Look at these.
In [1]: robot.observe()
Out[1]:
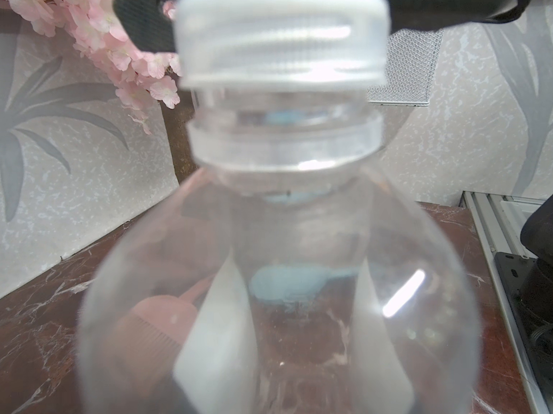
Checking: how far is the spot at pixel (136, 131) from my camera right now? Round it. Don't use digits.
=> sixty-three centimetres
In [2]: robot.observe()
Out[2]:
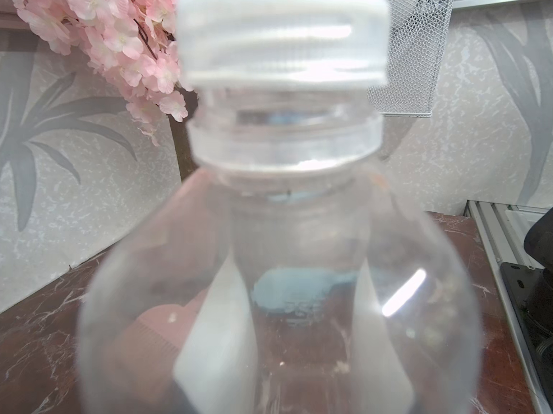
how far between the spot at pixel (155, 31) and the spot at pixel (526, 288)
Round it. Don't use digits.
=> sixty-two centimetres
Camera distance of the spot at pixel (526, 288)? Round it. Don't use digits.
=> thirty-one centimetres
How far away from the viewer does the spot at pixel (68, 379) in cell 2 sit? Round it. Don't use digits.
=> thirty-two centimetres
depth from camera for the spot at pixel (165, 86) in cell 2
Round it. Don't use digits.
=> thirty-five centimetres
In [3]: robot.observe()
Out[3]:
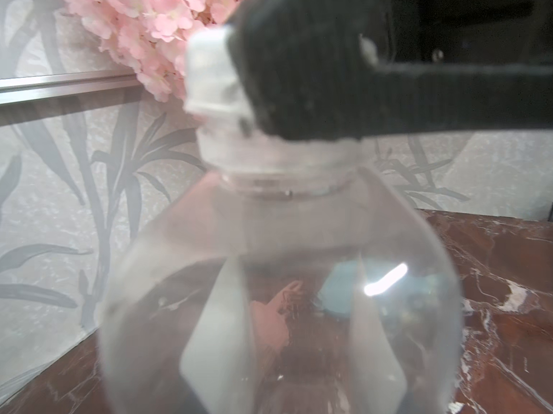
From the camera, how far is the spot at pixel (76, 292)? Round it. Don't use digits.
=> forty-nine centimetres
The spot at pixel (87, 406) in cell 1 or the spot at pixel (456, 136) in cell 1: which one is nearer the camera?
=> the spot at pixel (87, 406) in cell 1
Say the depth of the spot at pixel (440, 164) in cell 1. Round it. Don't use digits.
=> fifty-four centimetres
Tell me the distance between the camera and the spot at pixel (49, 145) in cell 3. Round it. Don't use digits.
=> forty-five centimetres
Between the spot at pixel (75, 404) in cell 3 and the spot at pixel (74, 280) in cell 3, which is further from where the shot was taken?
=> the spot at pixel (74, 280) in cell 3
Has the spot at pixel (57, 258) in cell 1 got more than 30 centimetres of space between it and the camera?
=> yes
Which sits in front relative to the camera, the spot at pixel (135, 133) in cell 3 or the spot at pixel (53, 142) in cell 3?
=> the spot at pixel (53, 142) in cell 3
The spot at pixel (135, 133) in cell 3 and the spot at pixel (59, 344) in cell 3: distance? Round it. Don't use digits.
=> forty centimetres
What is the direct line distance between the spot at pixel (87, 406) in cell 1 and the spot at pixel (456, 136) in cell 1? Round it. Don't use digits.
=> seventy-two centimetres
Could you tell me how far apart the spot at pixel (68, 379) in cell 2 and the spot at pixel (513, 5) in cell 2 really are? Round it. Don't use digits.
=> eighty-four centimetres
